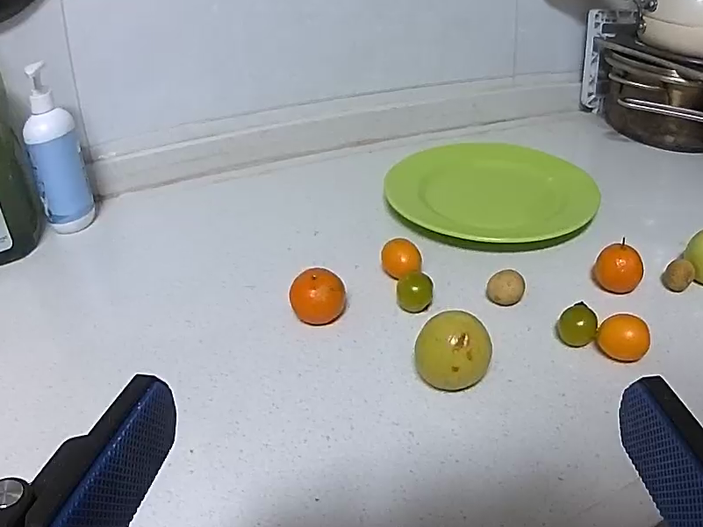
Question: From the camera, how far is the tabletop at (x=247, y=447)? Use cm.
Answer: roughly 29 centimeters

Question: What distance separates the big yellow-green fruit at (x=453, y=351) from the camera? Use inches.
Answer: roughly 12 inches

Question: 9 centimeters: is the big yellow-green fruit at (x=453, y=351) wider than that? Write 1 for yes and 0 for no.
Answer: 0

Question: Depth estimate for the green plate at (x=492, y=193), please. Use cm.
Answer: roughly 56 centimeters

